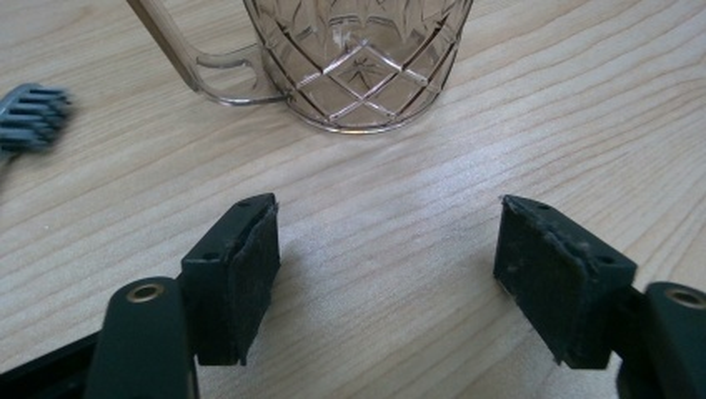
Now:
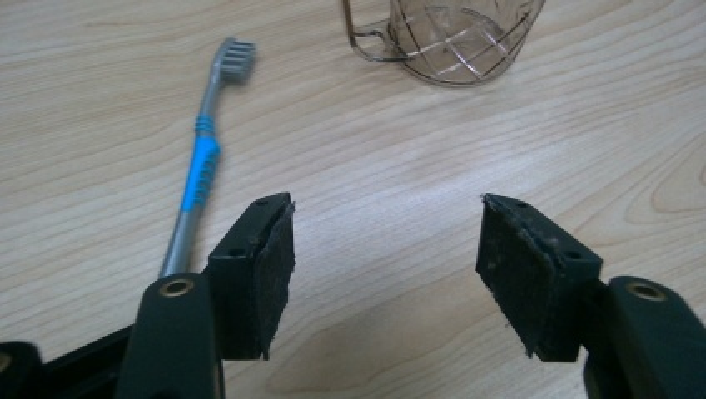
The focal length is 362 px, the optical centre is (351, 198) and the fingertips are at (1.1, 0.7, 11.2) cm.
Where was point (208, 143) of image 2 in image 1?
out of view
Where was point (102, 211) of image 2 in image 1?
out of view
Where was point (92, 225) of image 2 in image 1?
out of view
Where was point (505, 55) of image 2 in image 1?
[424, 83]
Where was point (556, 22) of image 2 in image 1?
[503, 27]
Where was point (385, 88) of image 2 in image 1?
[259, 143]
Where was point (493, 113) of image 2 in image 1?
[419, 170]
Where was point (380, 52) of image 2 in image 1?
[247, 91]
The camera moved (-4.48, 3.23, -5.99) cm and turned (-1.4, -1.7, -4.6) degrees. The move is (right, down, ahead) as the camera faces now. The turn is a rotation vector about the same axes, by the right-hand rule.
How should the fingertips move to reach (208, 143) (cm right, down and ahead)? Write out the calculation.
Match in image 1: out of view, so can't triangulate
Depth by eye ≈ 15.8 cm
Right of the camera = (x - centre x) × depth / focal length = (208 - 351) × 15.8 / 362 = -6.2 cm
Down from the camera = (y - centre y) × depth / focal length = (143 - 198) × 15.8 / 362 = -2.4 cm
Offset = (right, down, depth) - fingertips = (-6.2, -2.4, 15.8) - (1.1, 0.7, 11.2) = (-7.3, -3.1, 4.6) cm
If I closed now, would that point be between the fingertips? no
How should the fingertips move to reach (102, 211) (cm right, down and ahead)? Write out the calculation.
Match in image 1: out of view, so can't triangulate
Depth by eye ≈ 15.3 cm
Right of the camera ≈ -10.7 cm
Down from the camera ≈ 0.6 cm
Offset = (right, down, depth) - fingertips = (-10.7, 0.6, 15.3) - (1.1, 0.7, 11.2) = (-11.8, -0.1, 4.1) cm
If I closed now, would that point be between the fingertips? no
